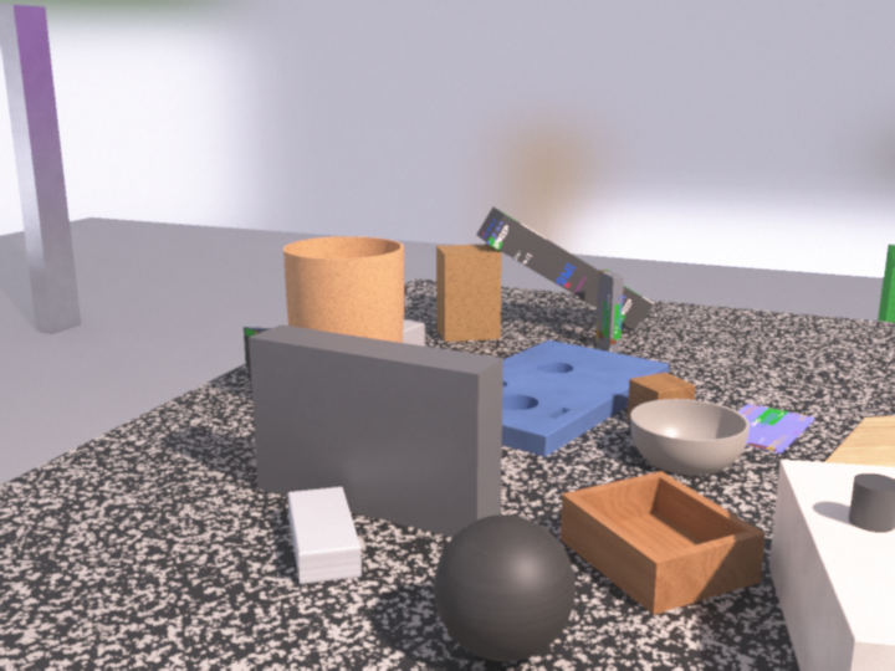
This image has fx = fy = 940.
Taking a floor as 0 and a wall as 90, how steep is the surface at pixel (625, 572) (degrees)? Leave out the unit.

90

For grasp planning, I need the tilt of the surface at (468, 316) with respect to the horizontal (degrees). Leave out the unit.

90

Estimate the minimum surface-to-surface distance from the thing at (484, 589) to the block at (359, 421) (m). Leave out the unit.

0.070

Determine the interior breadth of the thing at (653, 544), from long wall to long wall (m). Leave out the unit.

0.060

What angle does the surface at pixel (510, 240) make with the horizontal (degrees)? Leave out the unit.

90

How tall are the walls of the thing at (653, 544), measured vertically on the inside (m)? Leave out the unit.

0.023

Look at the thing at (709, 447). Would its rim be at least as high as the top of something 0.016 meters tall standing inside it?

Yes

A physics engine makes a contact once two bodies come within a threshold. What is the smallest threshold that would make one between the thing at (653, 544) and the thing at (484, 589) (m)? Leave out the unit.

0.050

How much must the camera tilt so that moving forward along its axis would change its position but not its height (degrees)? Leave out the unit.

16

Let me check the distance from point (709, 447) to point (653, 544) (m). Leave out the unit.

0.111

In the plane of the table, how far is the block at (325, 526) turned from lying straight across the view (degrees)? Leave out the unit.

77

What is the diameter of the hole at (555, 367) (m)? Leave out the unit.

0.032

